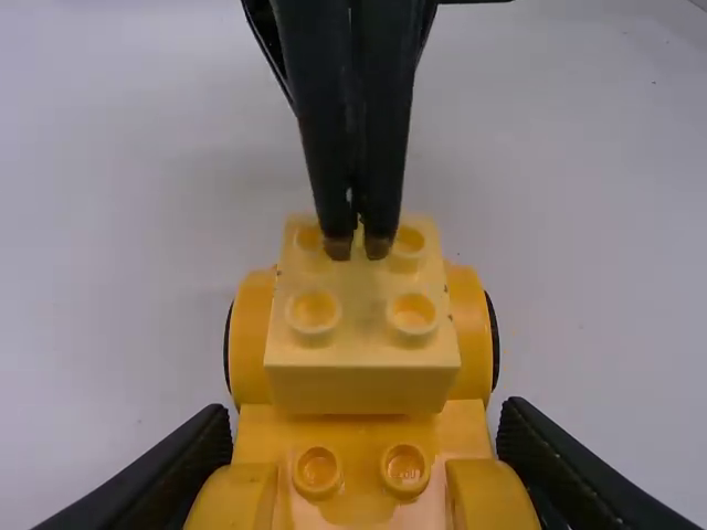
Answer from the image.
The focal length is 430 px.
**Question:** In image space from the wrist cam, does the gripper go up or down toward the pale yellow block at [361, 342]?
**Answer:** up

